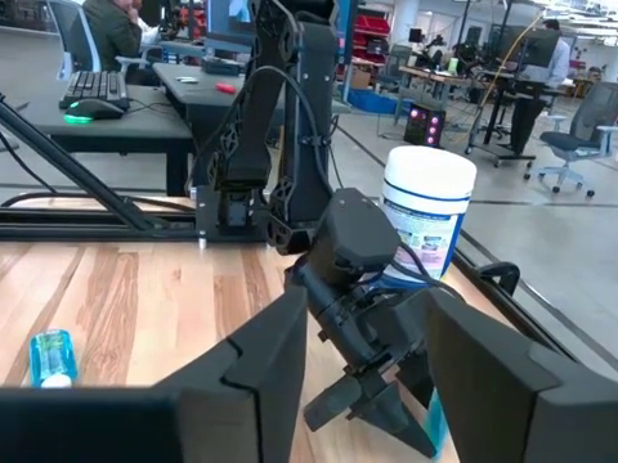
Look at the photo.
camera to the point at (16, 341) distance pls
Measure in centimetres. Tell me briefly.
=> Roughly 44.4 centimeters.
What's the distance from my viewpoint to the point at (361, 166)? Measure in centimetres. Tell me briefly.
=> Around 392.8 centimeters.
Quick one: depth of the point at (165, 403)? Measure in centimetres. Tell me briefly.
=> Maybe 3.6 centimeters.
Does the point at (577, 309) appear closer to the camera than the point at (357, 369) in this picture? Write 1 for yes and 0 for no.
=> 0
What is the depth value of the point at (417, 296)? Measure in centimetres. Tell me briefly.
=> 35.1 centimeters or so.
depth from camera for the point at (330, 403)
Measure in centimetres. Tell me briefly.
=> Roughly 32.9 centimeters.
